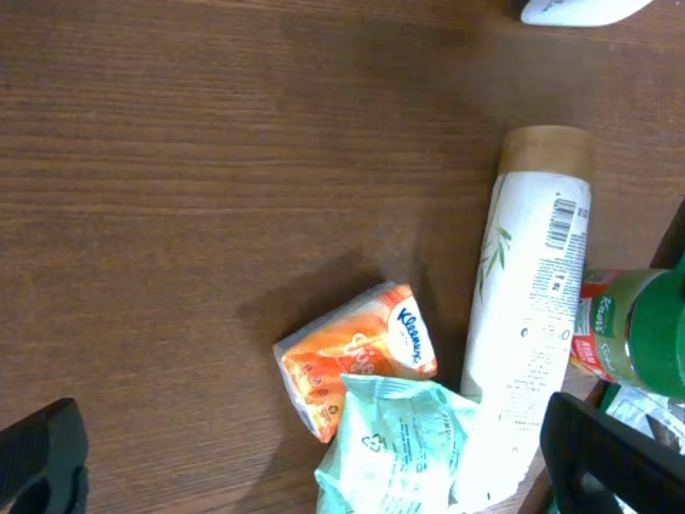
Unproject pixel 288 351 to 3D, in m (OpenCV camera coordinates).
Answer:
(-0.025, 0.045, 0.218)

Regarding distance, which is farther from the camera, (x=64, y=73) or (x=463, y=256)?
(x=463, y=256)

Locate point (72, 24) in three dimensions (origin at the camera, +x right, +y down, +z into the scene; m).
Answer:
(-0.124, -0.106, 0.204)

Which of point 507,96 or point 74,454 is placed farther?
point 507,96

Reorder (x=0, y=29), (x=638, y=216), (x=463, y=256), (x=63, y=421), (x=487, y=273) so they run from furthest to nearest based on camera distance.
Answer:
(x=638, y=216) → (x=463, y=256) → (x=487, y=273) → (x=0, y=29) → (x=63, y=421)

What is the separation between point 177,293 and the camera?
221 millimetres

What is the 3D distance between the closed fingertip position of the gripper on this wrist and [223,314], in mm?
144

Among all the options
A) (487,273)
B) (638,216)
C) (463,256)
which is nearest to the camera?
(487,273)

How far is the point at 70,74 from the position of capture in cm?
20.4

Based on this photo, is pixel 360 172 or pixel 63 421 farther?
pixel 360 172

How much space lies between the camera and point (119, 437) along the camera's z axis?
211mm

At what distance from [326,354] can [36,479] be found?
0.496ft

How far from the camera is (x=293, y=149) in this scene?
0.796 feet

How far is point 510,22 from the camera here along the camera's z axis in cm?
29.5

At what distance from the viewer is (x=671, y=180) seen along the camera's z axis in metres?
0.348

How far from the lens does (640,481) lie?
0.071 metres

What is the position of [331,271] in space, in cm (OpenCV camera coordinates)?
(-0.6, 0.8, 25.0)

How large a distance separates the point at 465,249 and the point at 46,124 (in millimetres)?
229

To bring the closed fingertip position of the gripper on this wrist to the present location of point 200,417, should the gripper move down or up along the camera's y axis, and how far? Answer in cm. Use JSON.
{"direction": "down", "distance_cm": 4.5}

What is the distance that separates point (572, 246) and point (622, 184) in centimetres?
11.5

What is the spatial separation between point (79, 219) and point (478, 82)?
0.236 metres

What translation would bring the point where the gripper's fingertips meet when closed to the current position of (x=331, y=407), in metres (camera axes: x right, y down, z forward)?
(0.001, 0.038, 0.127)

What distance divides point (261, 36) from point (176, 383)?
0.592 feet

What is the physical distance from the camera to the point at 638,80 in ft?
1.103

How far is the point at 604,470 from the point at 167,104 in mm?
220

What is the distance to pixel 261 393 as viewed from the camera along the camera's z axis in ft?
0.774

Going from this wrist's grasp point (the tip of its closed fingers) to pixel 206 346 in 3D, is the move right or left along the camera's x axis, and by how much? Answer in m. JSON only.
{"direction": "left", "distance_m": 0.061}
